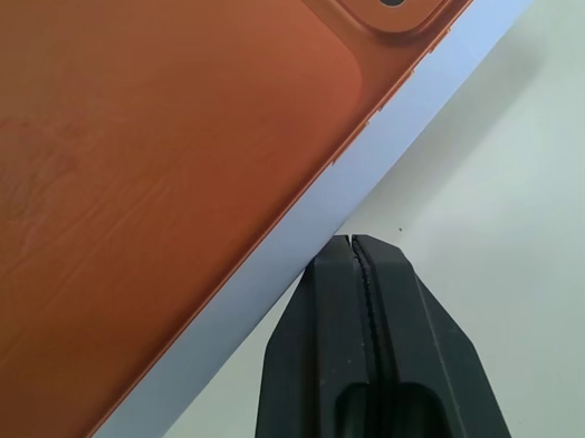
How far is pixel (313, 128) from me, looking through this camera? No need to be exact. 9 centimetres
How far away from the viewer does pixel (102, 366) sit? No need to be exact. 9 centimetres
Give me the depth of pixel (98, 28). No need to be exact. 9 centimetres
